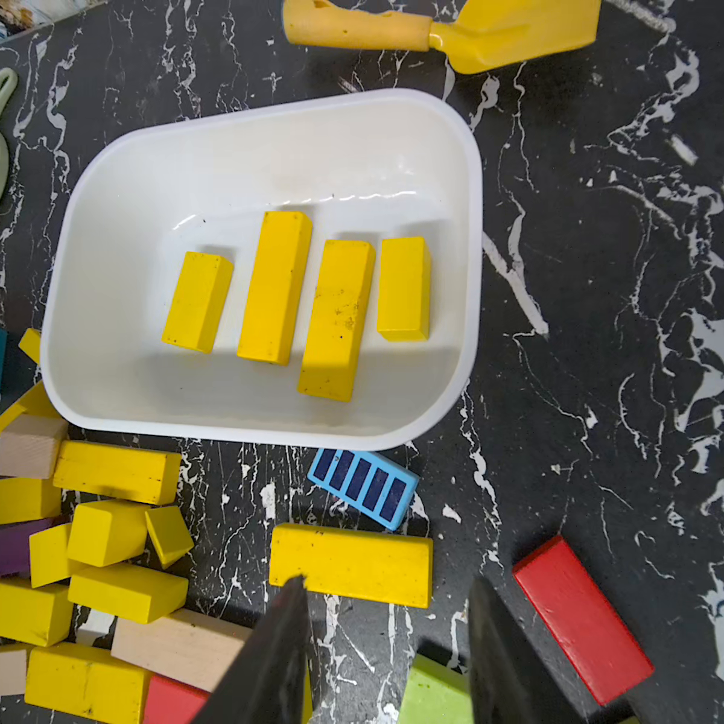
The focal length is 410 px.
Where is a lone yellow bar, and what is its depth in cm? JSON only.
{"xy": [350, 564], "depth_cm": 21.7}
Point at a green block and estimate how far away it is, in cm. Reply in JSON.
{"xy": [432, 692], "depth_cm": 19.7}
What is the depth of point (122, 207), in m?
0.26
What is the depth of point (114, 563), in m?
0.26
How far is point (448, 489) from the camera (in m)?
0.23
